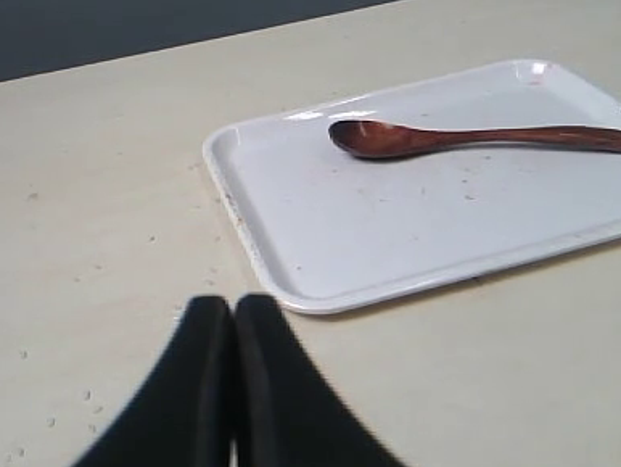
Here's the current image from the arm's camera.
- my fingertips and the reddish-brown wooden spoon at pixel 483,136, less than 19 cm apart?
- nope
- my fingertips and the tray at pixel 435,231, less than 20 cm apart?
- nope
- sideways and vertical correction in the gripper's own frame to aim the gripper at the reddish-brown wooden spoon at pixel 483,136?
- 16.6 cm to the right, then 10.2 cm down
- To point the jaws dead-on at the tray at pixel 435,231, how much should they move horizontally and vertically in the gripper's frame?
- 11.6 cm to the right, then 12.7 cm down
